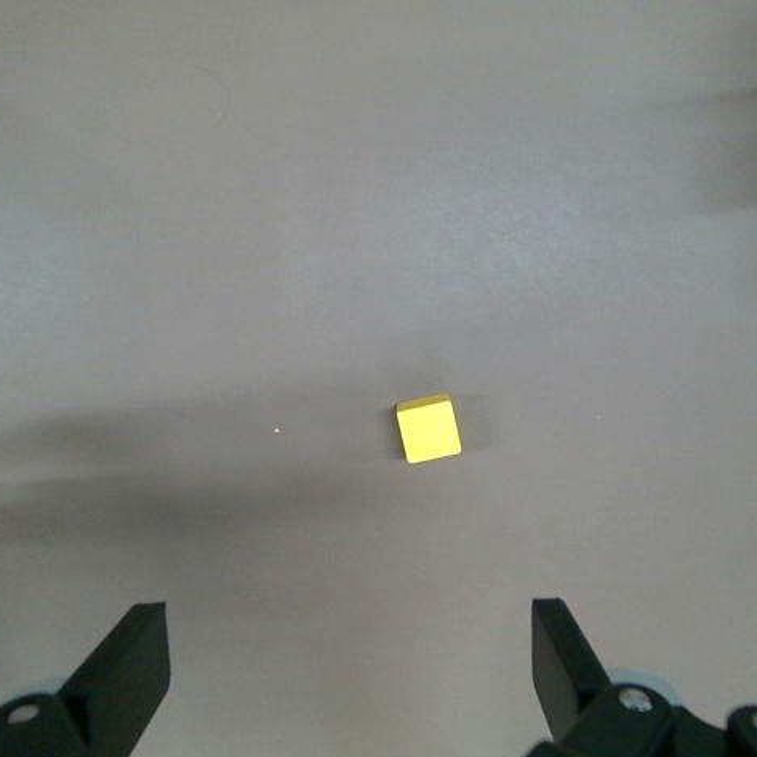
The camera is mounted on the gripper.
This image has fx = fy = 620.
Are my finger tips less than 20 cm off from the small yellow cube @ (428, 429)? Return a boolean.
False
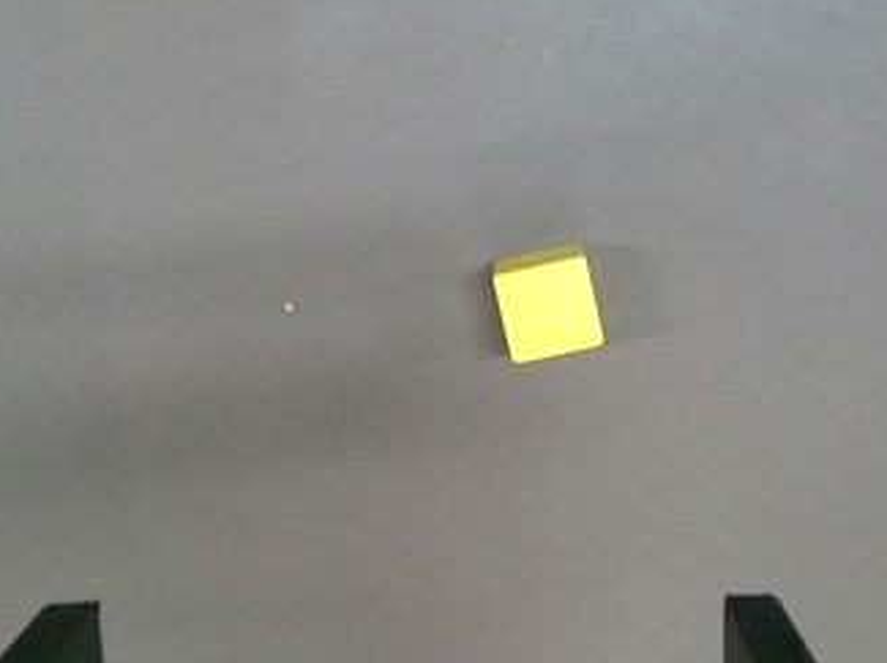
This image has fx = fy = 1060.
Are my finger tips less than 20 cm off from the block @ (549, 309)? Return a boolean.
False
